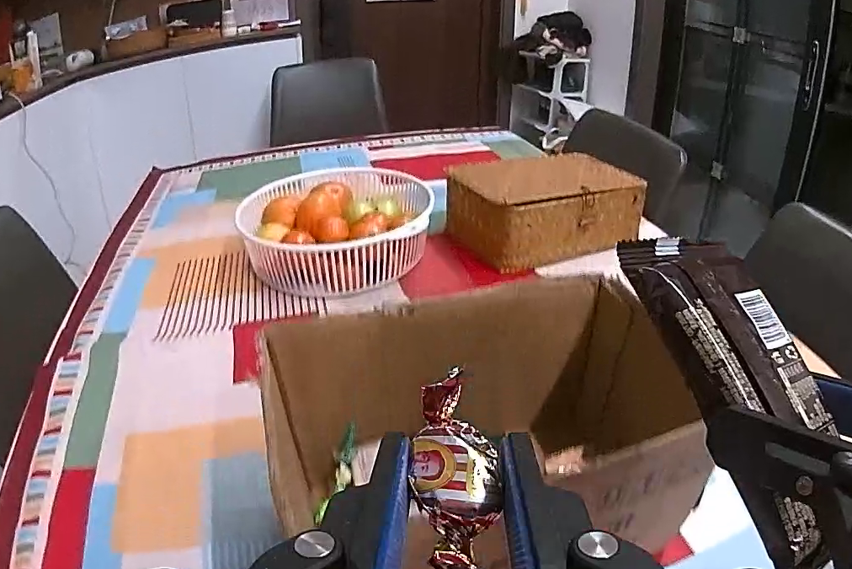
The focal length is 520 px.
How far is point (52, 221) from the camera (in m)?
1.195
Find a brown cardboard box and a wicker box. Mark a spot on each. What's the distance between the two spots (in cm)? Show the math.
Brown cardboard box: pixel (566, 362), depth ≈ 37.8 cm
Wicker box: pixel (524, 213), depth ≈ 60.3 cm
Difference across the image ≈ 15.6 cm
Depth difference = 60.3 - 37.8 = 22.5 cm
Total distance = √(difference across the image² + depth difference²) = √(15.6² + 22.5²) = 27.4 cm
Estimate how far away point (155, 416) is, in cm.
42.0
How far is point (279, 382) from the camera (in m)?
0.299
